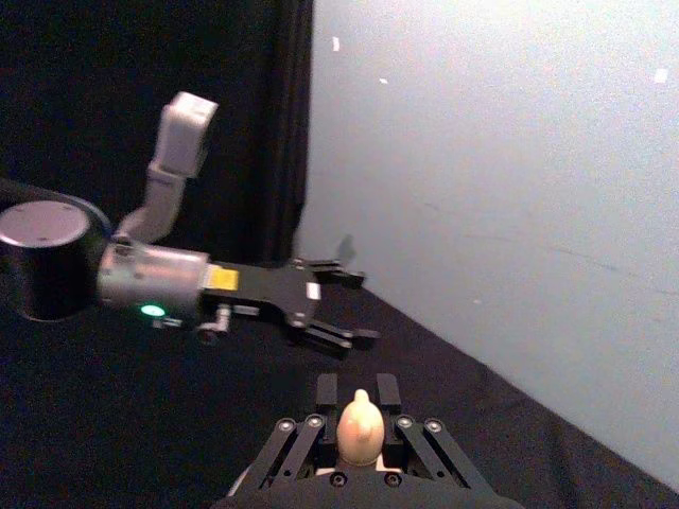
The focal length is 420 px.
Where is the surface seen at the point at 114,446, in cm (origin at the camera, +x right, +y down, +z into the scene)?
(-18.8, 16.2, 34.9)

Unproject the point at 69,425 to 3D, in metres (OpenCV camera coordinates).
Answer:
(-0.237, 0.151, 0.366)

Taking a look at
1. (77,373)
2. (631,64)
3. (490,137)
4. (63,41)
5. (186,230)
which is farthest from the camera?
(186,230)

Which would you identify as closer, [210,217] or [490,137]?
[490,137]

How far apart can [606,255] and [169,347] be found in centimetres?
50.0

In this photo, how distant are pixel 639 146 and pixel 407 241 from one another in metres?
0.346

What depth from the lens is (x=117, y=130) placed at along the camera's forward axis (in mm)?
834

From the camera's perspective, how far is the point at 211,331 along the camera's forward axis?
0.323 m

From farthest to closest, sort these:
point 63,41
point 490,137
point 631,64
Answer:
point 63,41, point 490,137, point 631,64

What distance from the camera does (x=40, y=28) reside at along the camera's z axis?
0.736 m

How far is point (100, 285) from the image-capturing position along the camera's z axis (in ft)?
1.032

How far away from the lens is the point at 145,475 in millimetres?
325

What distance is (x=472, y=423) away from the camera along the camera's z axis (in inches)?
16.87

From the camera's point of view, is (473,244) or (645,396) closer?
(645,396)

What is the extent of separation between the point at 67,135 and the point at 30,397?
59.4cm

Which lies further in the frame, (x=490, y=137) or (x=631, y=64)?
(x=490, y=137)

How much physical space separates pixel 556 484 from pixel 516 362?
17.3 cm

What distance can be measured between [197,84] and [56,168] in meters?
0.324

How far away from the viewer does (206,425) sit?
387 millimetres

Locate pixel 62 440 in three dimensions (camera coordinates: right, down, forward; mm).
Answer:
(-232, 157, 349)

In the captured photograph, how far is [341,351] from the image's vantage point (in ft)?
1.078

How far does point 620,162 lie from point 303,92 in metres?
0.692

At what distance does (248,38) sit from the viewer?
0.895 meters
